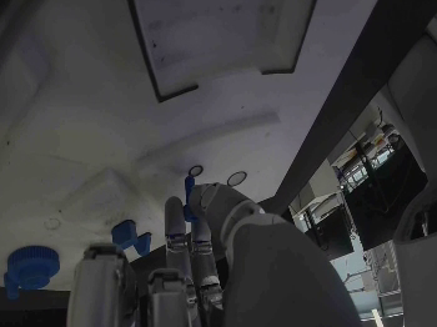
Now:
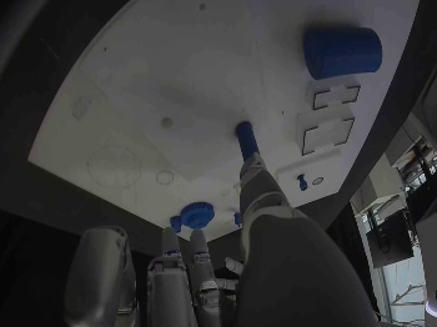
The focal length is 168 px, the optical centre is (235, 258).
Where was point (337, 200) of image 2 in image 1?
[275, 204]
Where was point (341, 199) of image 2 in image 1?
[279, 202]
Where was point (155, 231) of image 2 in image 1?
[4, 290]
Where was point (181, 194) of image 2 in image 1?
out of view
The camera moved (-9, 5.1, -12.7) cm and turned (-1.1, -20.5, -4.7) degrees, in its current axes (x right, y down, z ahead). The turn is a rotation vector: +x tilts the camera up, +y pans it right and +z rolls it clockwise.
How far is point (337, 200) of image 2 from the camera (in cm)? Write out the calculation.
Same point in image 1: (275, 204)
Lens distortion: too large to triangulate
Depth by eye: about 41.3 cm
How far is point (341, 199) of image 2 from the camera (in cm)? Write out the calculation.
Same point in image 1: (279, 202)
Lens distortion: too large to triangulate
Depth by eye: about 41.3 cm
